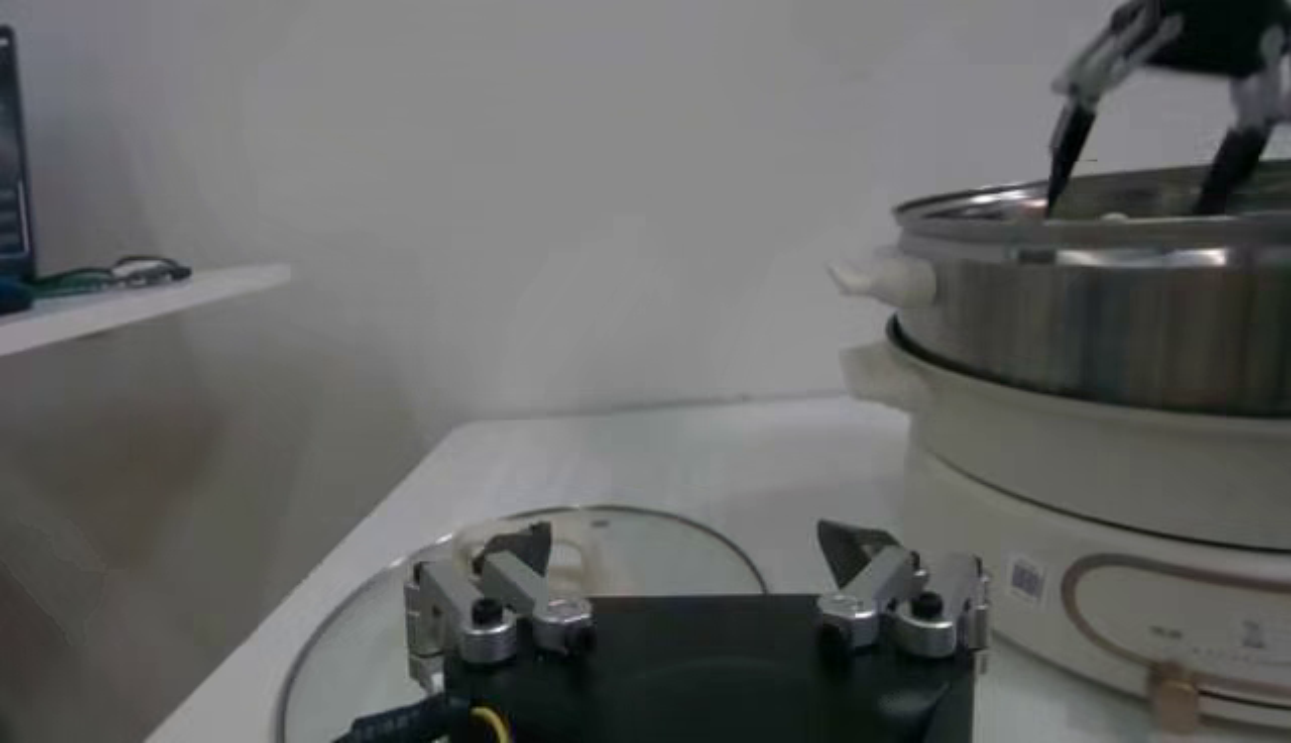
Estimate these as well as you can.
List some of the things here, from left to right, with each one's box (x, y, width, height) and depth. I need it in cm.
- white shelf: [0, 264, 290, 91], 42.8 cm
- white electric cooker: [833, 170, 458, 563], 26.6 cm

